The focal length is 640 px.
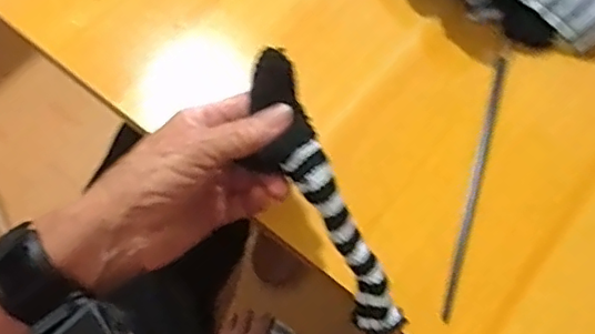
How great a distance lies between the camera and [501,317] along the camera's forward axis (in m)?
0.397

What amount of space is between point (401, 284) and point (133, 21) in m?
0.280

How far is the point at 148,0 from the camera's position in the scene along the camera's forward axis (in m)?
0.496

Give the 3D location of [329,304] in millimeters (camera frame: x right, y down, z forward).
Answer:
(42, 187, 883)

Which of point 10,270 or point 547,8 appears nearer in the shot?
point 10,270

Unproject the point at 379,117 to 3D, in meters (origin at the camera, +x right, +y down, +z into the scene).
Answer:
(0.057, -0.036, 0.456)

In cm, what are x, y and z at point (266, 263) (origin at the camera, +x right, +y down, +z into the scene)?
(-4.4, 13.5, 90.0)

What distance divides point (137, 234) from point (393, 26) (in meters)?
0.270

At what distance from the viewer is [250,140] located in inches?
13.82

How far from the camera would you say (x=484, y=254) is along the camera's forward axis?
414 mm

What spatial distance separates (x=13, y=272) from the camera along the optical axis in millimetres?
325

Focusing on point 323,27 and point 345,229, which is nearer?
point 345,229

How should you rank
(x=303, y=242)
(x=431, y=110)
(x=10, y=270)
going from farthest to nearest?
(x=431, y=110) > (x=303, y=242) > (x=10, y=270)

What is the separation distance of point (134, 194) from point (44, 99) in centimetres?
78.9

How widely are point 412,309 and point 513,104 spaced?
168 millimetres

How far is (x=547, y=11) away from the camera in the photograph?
48.6 cm

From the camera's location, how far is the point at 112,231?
330 mm

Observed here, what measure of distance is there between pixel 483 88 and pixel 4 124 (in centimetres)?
82.3

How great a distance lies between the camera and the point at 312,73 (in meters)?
0.469

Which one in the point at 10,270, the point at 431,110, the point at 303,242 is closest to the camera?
the point at 10,270

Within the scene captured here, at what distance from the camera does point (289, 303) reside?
893 mm

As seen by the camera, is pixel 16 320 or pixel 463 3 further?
pixel 463 3

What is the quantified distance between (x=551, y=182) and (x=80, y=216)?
0.302 meters
